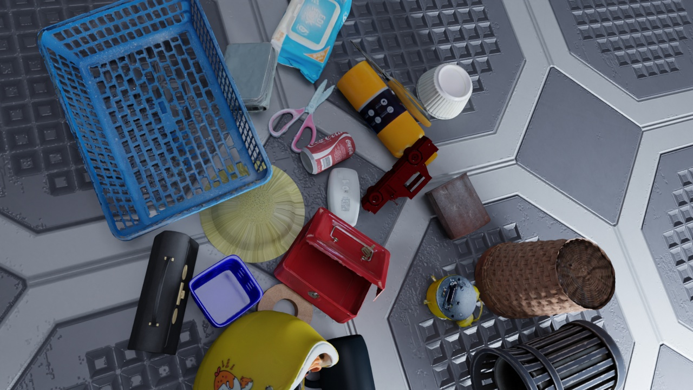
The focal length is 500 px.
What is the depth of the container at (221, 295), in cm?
77.5
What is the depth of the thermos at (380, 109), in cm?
96.8
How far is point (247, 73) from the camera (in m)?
0.872
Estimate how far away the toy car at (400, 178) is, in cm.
91.1
